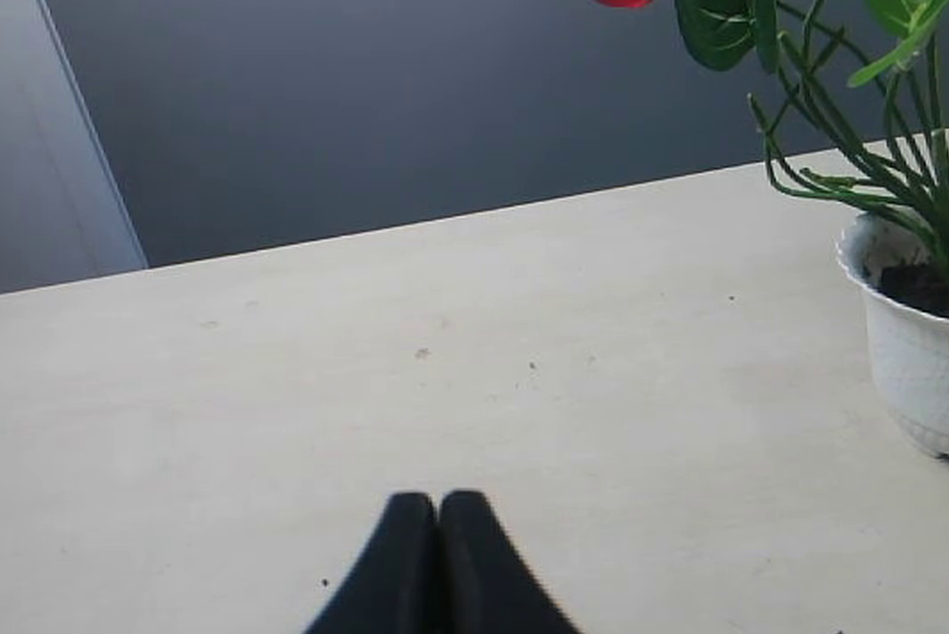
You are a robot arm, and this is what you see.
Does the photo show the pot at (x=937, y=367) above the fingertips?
yes

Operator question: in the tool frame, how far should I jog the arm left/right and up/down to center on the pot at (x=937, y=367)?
210 millimeters right; 73 millimeters down

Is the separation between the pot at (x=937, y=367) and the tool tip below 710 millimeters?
yes

